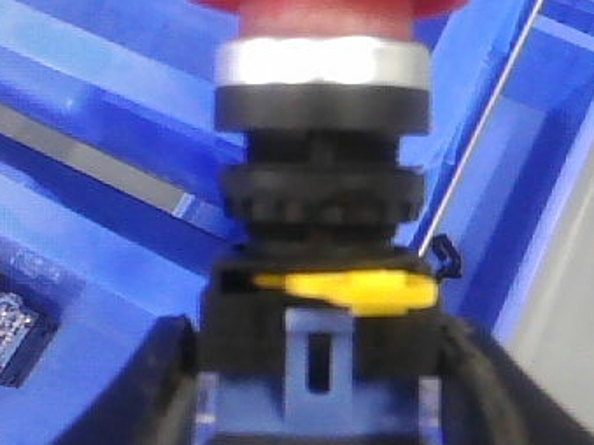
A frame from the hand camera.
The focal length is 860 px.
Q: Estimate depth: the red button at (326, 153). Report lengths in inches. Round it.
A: About 4 inches.
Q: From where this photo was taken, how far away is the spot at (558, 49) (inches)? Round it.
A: About 36 inches.
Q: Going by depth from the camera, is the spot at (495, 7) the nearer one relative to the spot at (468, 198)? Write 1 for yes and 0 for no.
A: 1
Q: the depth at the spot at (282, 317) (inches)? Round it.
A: About 4 inches.
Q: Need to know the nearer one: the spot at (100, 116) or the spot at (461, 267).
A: The spot at (100, 116).
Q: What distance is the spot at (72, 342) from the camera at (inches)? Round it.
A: About 16 inches.
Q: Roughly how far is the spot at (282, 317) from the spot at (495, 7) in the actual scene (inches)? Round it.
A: About 7 inches.
